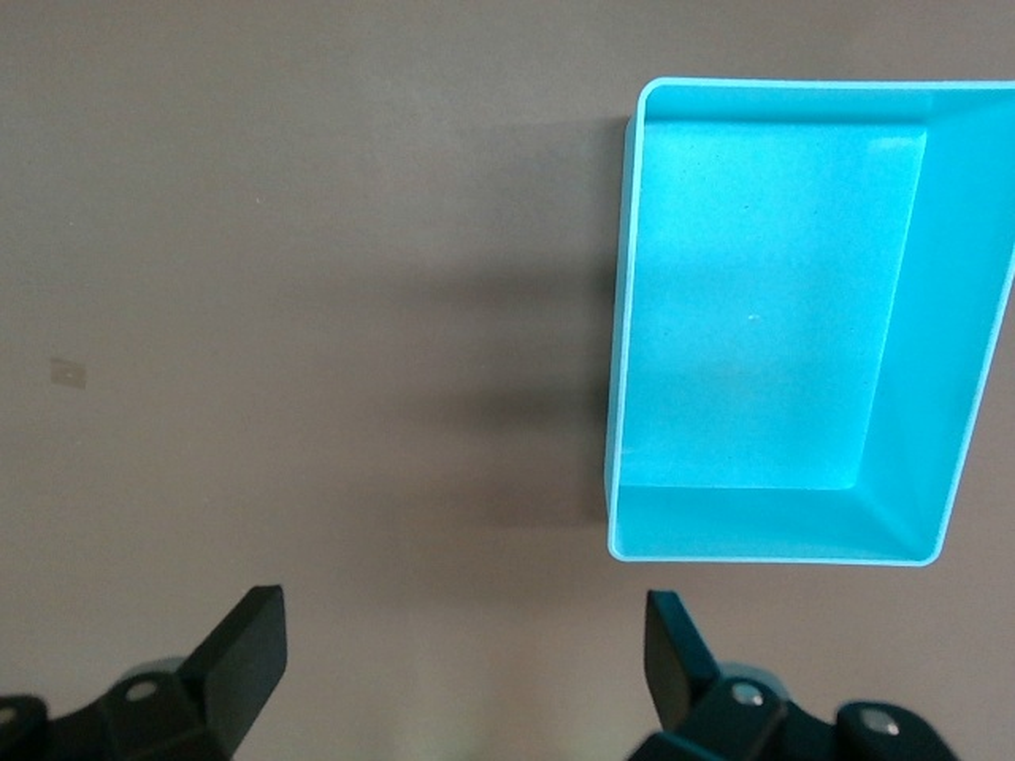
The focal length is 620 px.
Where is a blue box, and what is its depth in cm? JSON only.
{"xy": [819, 229], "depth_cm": 47.0}
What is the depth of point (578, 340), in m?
0.498
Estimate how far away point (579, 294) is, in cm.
48.8
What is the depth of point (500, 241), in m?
0.477
